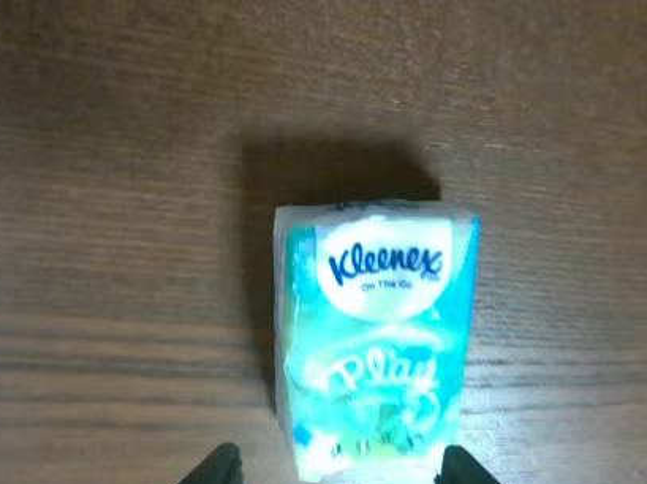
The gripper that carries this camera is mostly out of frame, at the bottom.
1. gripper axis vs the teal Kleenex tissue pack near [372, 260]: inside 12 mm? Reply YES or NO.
NO
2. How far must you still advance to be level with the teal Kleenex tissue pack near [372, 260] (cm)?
4.6 cm
